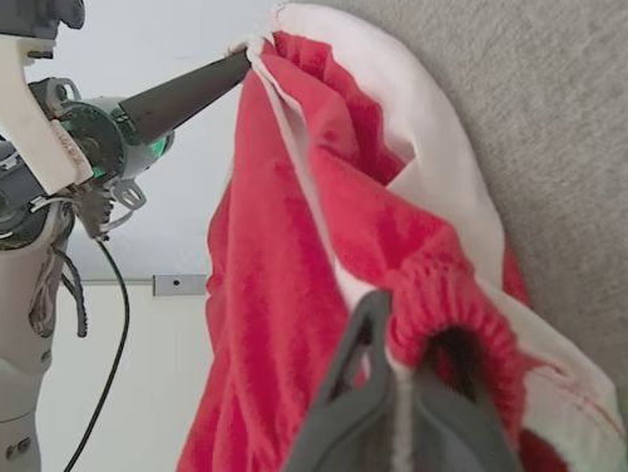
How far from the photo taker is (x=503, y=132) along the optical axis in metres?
0.124

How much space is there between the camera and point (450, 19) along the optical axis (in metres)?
0.150

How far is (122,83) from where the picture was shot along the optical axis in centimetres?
84.7

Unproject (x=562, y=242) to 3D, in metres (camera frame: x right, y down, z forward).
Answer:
(0.045, 0.002, 0.105)

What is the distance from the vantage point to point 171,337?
120.7 cm

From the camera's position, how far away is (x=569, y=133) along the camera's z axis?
0.104 meters

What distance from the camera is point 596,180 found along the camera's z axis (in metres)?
0.098

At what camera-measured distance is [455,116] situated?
143 mm

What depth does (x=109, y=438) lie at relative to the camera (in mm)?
1099

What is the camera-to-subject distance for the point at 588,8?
100 millimetres
